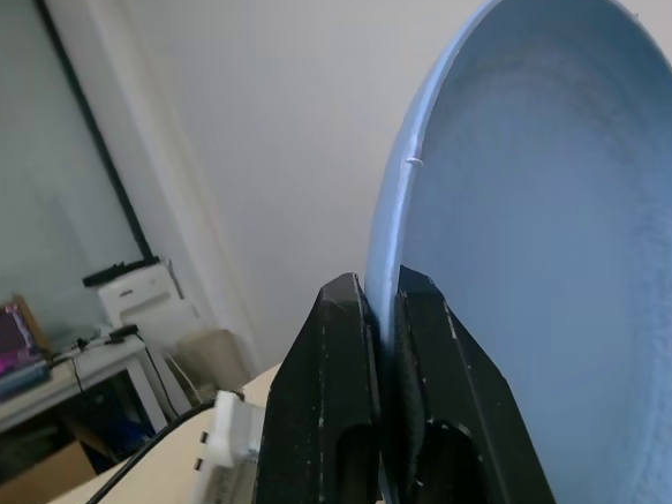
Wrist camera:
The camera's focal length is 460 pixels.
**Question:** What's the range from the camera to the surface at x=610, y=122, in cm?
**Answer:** About 17 centimetres.

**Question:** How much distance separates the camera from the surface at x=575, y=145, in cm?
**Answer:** About 16 centimetres.

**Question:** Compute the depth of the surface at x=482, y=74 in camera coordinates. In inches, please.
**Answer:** About 5 inches.

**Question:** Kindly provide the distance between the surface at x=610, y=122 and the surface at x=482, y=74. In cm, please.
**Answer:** About 8 centimetres.

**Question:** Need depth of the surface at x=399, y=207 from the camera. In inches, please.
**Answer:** About 3 inches.

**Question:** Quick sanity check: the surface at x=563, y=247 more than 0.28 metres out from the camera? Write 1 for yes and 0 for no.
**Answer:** 0

